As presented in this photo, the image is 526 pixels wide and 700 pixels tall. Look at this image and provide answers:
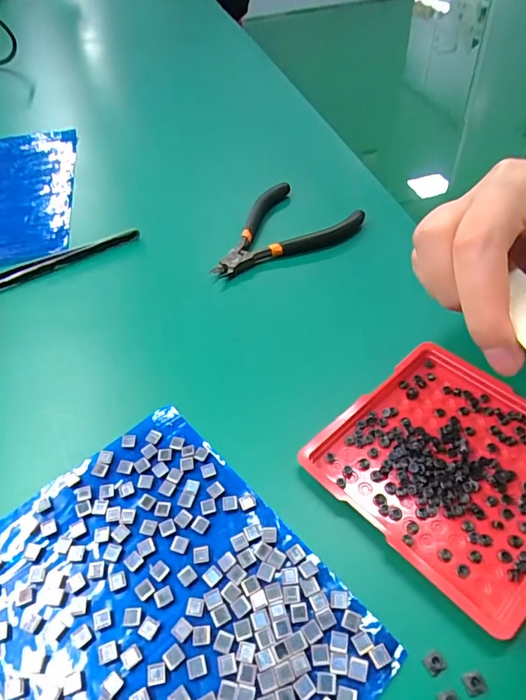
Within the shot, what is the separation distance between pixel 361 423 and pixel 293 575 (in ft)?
0.252

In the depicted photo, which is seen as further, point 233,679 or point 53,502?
point 53,502

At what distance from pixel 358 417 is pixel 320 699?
0.113 meters

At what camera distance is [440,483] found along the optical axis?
7.43 inches

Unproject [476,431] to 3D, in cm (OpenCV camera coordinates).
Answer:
(10.0, 3.8, 20.6)

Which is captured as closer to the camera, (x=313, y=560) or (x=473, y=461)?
(x=313, y=560)

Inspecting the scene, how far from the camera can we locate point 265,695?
0.476 ft

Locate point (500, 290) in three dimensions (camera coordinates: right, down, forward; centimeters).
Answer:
(8.0, -2.0, 15.0)

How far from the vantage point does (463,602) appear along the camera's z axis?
0.155 m

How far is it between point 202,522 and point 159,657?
49mm

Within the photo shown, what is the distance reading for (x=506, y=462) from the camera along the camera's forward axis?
19.4 centimetres

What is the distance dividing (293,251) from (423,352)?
0.125 meters

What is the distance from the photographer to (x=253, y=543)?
0.179 m

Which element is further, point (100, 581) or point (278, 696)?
point (100, 581)

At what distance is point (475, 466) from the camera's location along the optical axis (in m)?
0.192

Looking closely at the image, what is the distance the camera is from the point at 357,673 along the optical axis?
14.6cm

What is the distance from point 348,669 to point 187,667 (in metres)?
0.056

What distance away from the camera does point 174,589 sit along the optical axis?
17.1 centimetres

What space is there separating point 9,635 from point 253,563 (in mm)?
94

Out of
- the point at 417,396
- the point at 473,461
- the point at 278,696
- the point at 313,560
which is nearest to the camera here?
the point at 278,696

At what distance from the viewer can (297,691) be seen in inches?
5.72

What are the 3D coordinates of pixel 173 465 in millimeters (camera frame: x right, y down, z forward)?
(-41, 53, 207)

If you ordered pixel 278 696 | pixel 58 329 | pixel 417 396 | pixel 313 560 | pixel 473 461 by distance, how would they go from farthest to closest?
pixel 58 329
pixel 417 396
pixel 473 461
pixel 313 560
pixel 278 696
